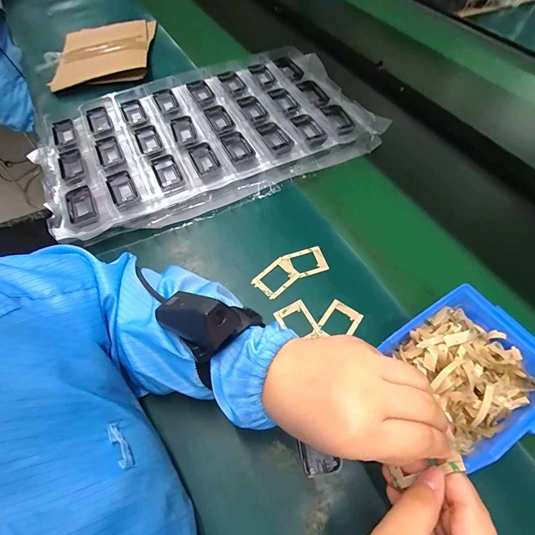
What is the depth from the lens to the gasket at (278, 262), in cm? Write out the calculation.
Edges: (254, 287), (289, 257)
Physical span across the line of sight: about 6.0 cm
Span in the image = sqrt((289 - 254)^2 + (287 - 257)^2) = 46 px
Focal length: about 320 px
Depth = focal length * physical span / span in the image = 320 * 6.0 / 46 = 41.7 cm
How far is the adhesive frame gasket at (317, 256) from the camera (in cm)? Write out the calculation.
Edges: (290, 266), (324, 256)
Physical span across the line of sight: about 4.7 cm
Span in the image = sqrt((324 - 290)^2 + (266 - 256)^2) = 35 px
Depth = focal length * physical span / span in the image = 320 * 4.7 / 35 = 43.0 cm
